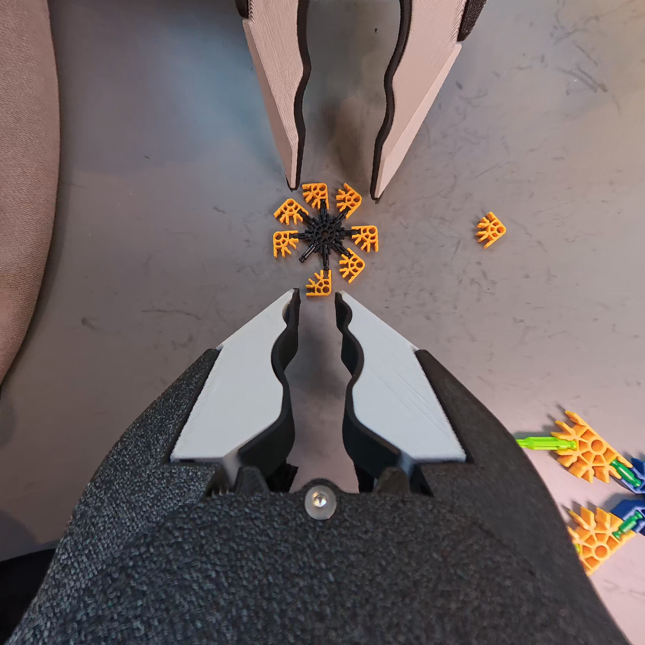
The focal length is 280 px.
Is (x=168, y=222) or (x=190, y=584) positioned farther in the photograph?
(x=168, y=222)

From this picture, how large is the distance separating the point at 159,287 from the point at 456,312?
17.4 cm

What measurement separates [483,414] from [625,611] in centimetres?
18.5

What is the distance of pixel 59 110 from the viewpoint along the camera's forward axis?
0.567 feet

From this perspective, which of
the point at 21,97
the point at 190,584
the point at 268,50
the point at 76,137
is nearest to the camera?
the point at 190,584

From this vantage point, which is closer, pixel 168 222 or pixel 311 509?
pixel 311 509

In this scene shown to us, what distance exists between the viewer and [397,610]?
4.0cm

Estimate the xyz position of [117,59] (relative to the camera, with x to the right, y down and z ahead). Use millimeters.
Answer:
(-128, -163, 173)

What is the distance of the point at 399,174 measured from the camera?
16.3 cm

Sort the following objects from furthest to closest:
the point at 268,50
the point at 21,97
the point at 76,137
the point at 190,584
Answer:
the point at 76,137, the point at 21,97, the point at 268,50, the point at 190,584

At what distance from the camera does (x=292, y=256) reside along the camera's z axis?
163 millimetres

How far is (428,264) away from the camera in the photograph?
159mm

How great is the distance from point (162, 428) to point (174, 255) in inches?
5.02

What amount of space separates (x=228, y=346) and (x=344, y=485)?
11.1 centimetres

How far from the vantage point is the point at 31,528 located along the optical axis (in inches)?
6.34

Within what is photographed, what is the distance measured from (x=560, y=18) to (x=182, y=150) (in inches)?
9.15

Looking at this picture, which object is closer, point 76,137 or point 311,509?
point 311,509

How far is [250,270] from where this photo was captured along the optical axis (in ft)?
0.537

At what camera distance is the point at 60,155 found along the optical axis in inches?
6.77

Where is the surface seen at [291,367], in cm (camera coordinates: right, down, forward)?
(-1.8, 2.6, 16.0)

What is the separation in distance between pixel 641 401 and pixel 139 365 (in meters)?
0.281

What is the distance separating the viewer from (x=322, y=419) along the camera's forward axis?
158 millimetres

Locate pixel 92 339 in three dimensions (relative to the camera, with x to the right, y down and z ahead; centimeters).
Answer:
(-13.8, 1.0, 16.5)
